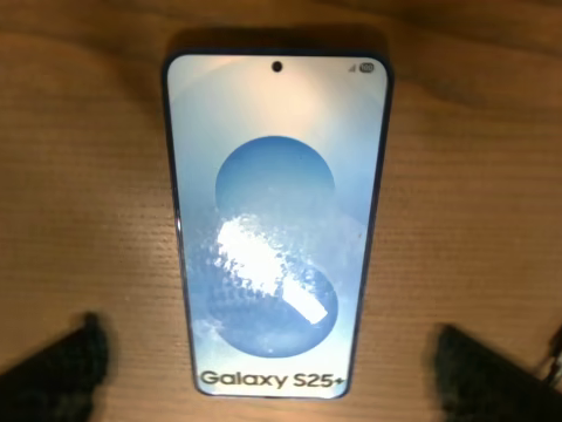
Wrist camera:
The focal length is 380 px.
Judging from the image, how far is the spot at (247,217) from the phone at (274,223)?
1.1 cm
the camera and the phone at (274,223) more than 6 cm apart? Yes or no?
yes
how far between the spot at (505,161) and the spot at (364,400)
13.5 cm
